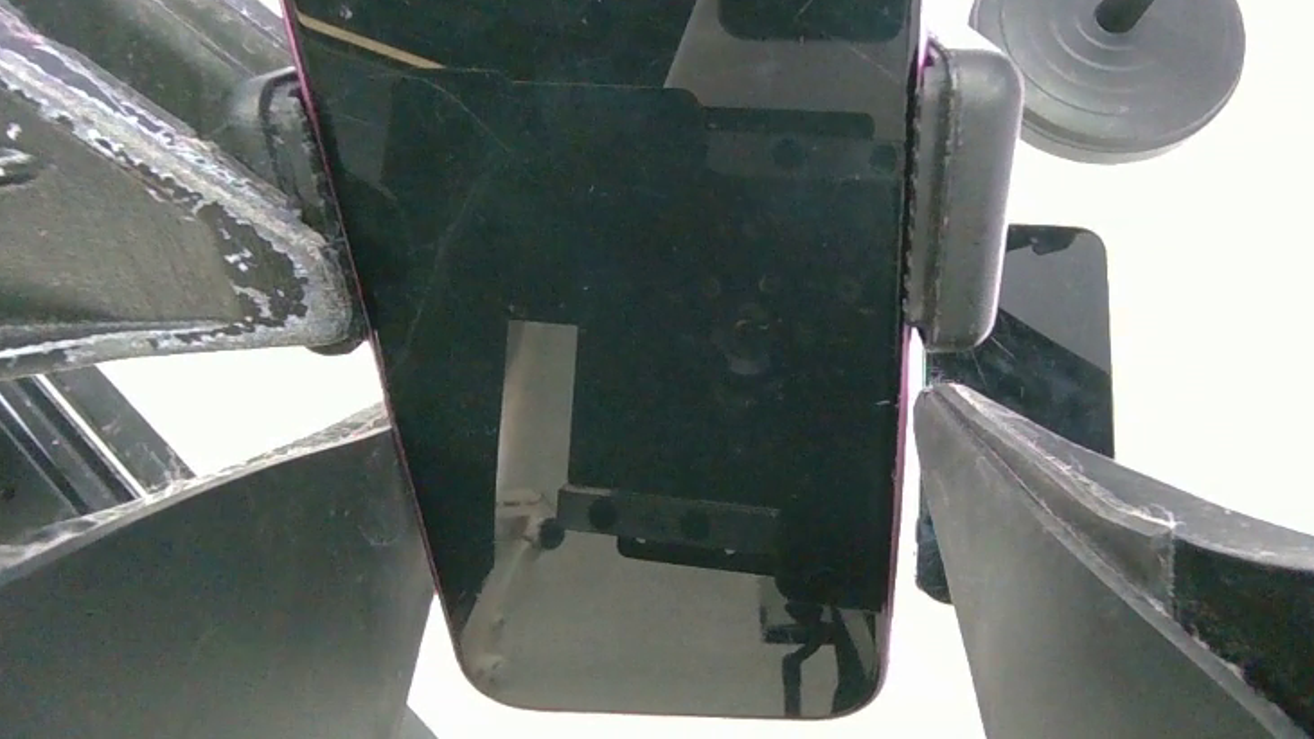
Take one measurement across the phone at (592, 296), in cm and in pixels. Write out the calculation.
Actual span ≈ 6.3 cm
Opposite edges: (364, 296), (901, 296)
Apparent span = 901 - 364 = 537 px
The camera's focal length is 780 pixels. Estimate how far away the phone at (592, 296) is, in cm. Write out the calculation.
Depth = focal length × actual span / apparent span = 780 × 6.3 / 537 = 9.2 cm
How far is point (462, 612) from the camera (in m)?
0.112
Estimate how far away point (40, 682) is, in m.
0.055
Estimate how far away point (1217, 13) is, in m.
0.317
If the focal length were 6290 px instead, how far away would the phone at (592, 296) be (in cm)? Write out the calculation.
Depth = focal length × actual span / apparent span = 6290 × 6.3 / 537 = 73.8 cm
